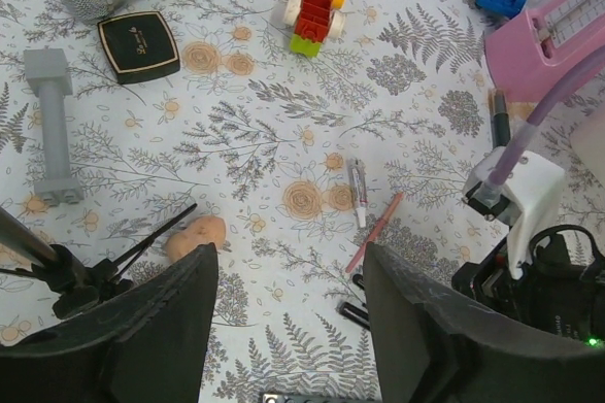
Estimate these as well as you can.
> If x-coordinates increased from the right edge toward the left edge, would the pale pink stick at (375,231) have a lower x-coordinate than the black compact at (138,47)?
yes
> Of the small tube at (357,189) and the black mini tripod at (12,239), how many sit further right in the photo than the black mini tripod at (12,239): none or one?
one
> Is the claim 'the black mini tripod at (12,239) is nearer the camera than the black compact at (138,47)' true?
yes
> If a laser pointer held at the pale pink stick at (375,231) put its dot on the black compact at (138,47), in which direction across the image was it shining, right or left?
left
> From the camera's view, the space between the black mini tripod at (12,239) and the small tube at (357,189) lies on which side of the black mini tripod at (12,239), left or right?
right
